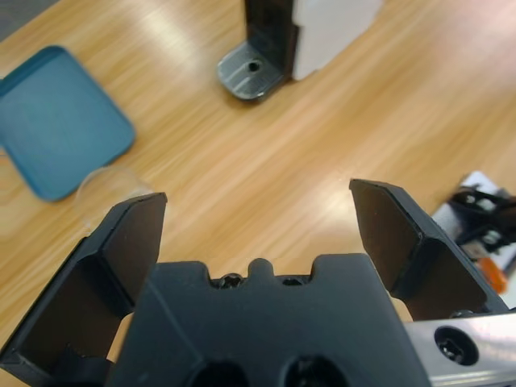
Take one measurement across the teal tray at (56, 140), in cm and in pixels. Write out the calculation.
Physical size ≈ 16.7 cm
Edge pixels: (10, 155), (100, 87)
Apparent size = √((100 − 10)² + (155 − 87)²) = 113 px
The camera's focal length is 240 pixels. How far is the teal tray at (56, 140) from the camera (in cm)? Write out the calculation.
Depth = focal length × physical size ÷ apparent size = 240 × 16.7 ÷ 113 = 35.5 cm
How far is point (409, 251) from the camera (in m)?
0.080
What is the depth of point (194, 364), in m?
0.041
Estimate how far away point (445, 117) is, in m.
0.362
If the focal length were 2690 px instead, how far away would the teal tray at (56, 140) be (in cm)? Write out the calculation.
Depth = focal length × physical size ÷ apparent size = 2690 × 16.7 ÷ 113 = 397.5 cm
